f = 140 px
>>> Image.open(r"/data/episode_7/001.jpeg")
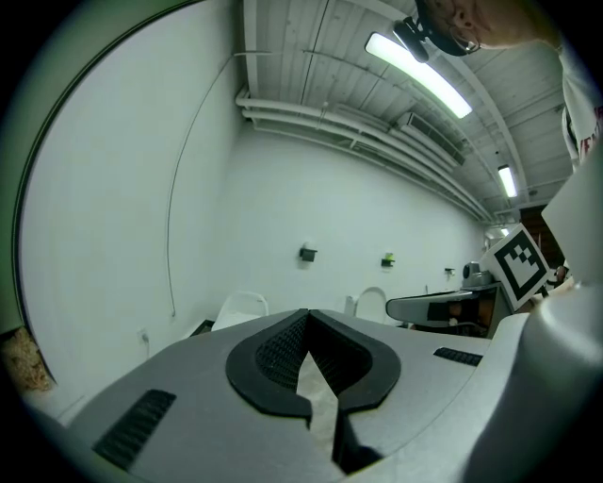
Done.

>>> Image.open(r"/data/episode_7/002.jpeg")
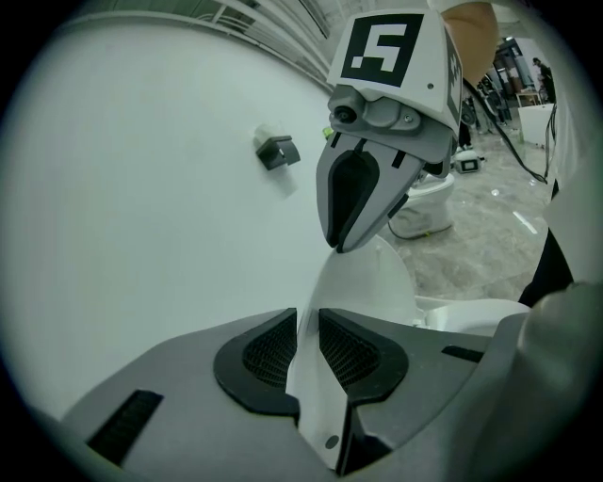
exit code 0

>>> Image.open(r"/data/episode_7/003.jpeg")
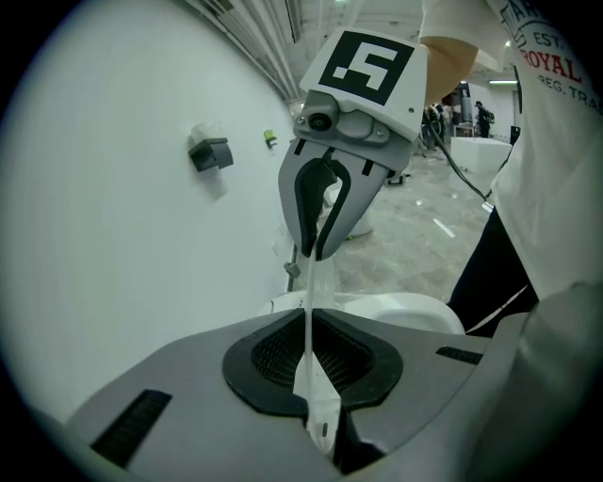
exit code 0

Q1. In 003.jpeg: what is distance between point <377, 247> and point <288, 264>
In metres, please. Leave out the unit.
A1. 0.83

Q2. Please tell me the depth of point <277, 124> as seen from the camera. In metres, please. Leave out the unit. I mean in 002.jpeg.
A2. 0.54

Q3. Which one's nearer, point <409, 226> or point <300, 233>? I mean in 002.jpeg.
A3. point <300, 233>

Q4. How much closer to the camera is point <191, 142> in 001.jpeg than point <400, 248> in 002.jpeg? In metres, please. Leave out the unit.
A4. 0.34

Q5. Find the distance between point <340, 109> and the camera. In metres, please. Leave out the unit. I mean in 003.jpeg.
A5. 0.09

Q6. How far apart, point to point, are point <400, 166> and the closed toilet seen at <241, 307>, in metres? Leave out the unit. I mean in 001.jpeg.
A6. 2.80

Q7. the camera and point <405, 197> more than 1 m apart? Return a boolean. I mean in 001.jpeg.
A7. True

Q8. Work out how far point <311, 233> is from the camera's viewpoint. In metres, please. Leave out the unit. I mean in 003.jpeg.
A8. 0.14

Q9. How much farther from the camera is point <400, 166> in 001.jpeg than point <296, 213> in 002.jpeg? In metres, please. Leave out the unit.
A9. 1.20

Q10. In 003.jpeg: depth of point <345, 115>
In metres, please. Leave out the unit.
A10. 0.10

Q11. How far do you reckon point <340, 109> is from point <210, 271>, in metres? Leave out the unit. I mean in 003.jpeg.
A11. 0.59

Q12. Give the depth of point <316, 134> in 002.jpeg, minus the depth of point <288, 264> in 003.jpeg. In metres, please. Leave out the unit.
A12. 0.35

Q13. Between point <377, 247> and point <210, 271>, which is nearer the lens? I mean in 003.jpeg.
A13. point <210, 271>

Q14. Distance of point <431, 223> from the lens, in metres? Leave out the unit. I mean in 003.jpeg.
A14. 1.15

